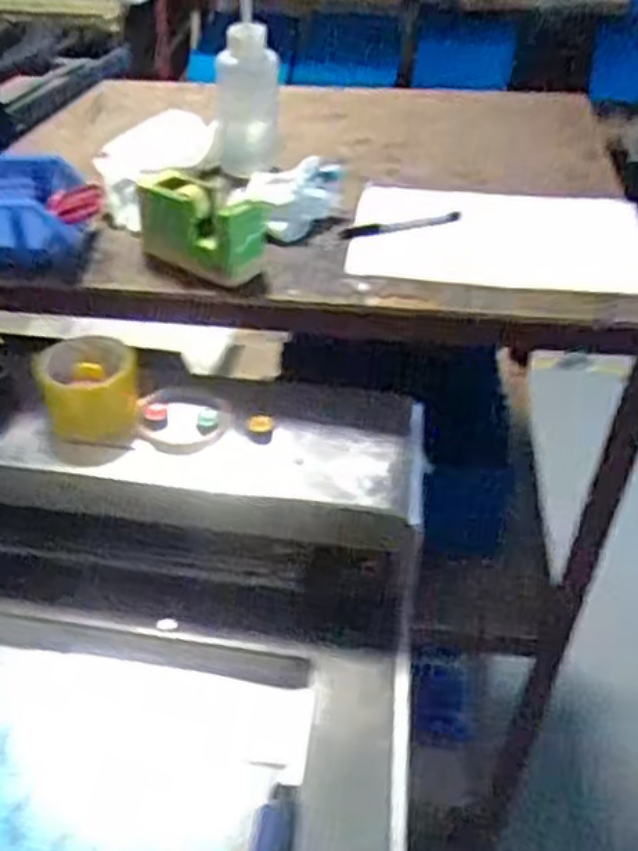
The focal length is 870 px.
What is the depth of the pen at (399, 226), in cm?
94.3
